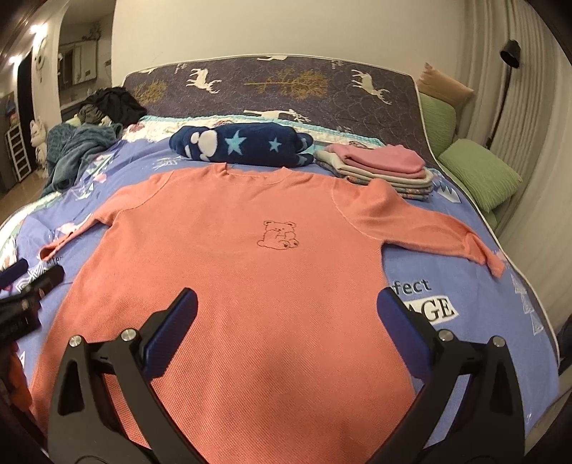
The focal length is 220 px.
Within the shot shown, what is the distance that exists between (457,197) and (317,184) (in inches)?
17.01

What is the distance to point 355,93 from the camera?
998 millimetres

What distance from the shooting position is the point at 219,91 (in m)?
1.007

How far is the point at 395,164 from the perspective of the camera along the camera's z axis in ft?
1.328

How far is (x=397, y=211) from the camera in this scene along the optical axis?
0.337m

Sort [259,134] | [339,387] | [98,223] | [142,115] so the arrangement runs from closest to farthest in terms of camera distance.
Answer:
1. [339,387]
2. [98,223]
3. [259,134]
4. [142,115]

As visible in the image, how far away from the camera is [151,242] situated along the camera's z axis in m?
0.238

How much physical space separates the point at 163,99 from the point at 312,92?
0.866m

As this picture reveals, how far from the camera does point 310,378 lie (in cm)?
14.4

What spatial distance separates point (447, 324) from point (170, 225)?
0.365 meters

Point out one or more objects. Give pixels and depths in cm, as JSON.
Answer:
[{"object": "blue bedspread", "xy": [465, 271], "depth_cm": 24.6}, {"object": "rolled navy star blanket", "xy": [242, 148], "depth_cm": 44.2}]

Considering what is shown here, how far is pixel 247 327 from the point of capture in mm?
177

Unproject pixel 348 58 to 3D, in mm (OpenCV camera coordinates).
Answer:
(378, -1032, 1021)

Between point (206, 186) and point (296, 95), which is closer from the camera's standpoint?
point (206, 186)

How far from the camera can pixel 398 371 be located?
0.145 metres

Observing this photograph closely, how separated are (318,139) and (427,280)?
2.388 feet

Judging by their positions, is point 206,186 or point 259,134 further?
point 259,134

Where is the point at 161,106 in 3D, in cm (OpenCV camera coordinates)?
(-72.0, -68.9, 98.1)
